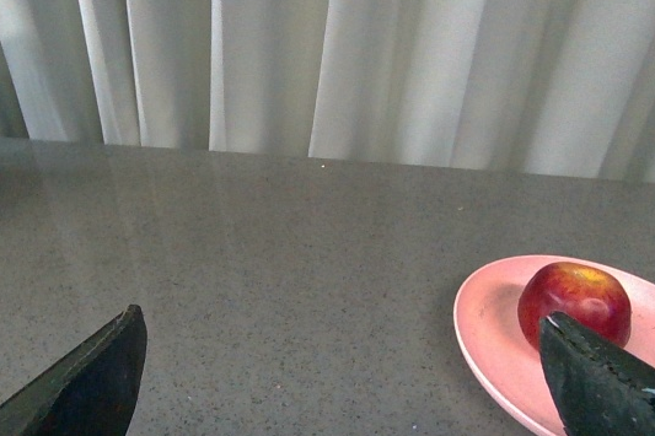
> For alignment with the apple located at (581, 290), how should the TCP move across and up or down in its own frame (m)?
0.22 m right / 0.16 m down
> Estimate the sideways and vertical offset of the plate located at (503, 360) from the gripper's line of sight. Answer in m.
0.16 m right / 0.23 m down
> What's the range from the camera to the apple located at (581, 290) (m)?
Approx. 0.38 m
